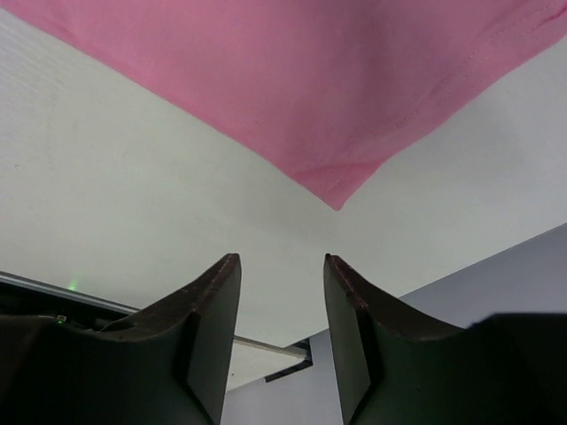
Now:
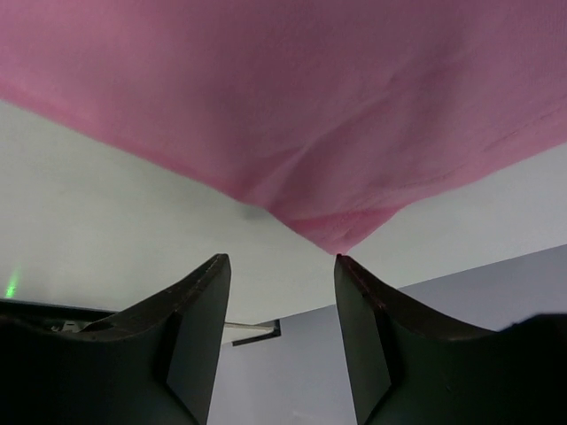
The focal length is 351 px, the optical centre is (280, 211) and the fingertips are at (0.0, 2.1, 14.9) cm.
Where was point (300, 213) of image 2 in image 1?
[300, 164]
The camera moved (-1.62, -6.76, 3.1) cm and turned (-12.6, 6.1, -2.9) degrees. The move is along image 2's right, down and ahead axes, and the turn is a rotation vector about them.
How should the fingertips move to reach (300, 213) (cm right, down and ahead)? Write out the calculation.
Match in image 1: (300, 164)
Lens distortion: small
With the camera's turn undone = (300, 164) rotated by (12.6, -6.1, 2.9) degrees = (267, 82)
Parallax in y = 82 - 213 = -131 px
Pixels from centre = 82 - 211 = -129 px
Depth = (focal length * move down - pixels from centre * move ahead) / parallax = (351 * (-6.76) - (-129) * 3.1) / (-131) = (-2372.76 - (-399.9)) / (-131) = -1972.86 / (-131) = 15.1 cm
Right of the camera = (x - centre x) * depth / focal length = (300 - 280) * 15.1 / 351 = 0.9 cm
Down from the camera = (y - centre y) * depth / focal length = (213 - 211) * 15.1 / 351 = 0.1 cm
Offset = (right, down, depth) - fingertips = (0.9, 0.1, 15.1) - (0.0, 2.1, 14.9) = (0.9, -2.0, 0.2) cm
Would the fingertips close on that exact spot? no
